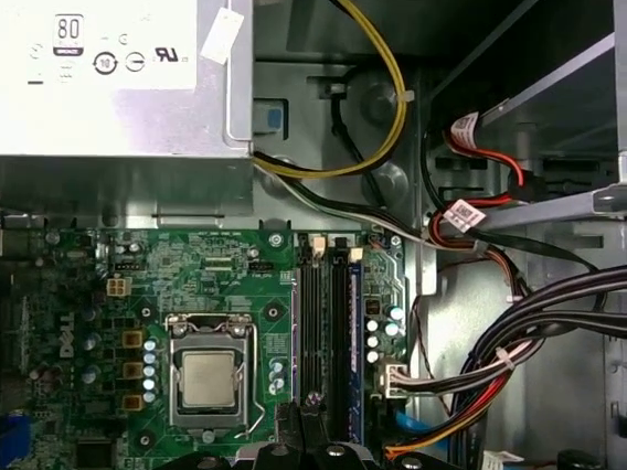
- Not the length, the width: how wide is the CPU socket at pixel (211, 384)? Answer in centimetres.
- approximately 4.4cm
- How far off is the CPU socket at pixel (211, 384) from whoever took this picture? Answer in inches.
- approximately 10.0in
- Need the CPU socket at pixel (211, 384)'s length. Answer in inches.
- approximately 2.6in
